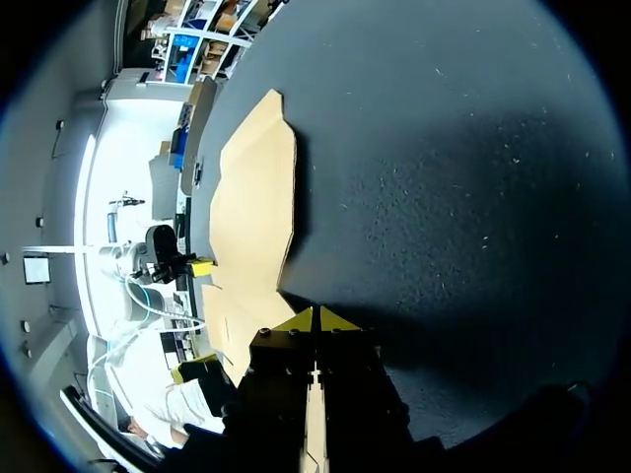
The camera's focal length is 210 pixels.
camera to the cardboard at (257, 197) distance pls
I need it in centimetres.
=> 17.6 centimetres.
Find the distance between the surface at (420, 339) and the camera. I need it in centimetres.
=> 6.8 centimetres.
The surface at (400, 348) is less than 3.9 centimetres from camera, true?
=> Nope.
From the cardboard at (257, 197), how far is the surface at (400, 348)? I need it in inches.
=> 6.2 inches.
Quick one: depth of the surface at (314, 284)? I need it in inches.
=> 4.7 inches.
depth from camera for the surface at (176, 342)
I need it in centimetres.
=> 235.6 centimetres.
